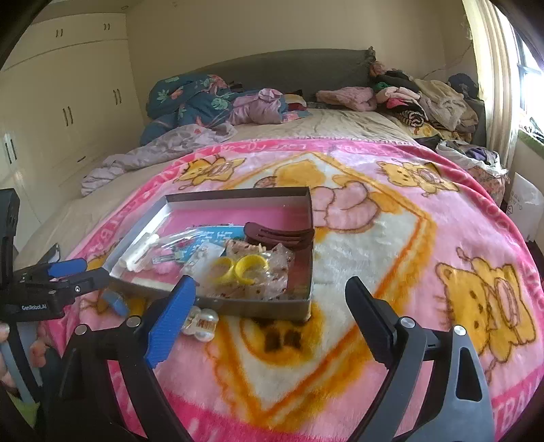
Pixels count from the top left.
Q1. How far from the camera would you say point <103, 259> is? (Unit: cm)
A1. 31.4

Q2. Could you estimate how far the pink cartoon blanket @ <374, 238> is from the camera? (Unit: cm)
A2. 28.0

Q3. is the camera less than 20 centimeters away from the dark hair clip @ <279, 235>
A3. No

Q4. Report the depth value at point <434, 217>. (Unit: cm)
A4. 29.1

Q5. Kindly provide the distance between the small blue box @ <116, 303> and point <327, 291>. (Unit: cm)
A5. 27.3

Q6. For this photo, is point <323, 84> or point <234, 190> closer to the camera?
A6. point <234, 190>

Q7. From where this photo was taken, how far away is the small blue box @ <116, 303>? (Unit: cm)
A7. 20.6

